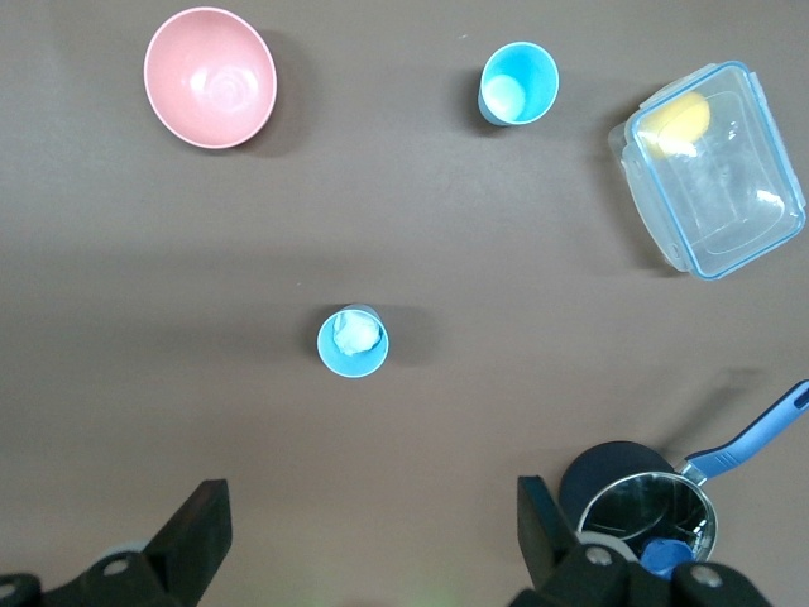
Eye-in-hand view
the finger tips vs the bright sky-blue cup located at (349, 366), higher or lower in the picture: lower
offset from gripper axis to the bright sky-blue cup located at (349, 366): 53 mm left; 57 mm down
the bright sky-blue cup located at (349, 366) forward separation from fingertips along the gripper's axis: 402 mm
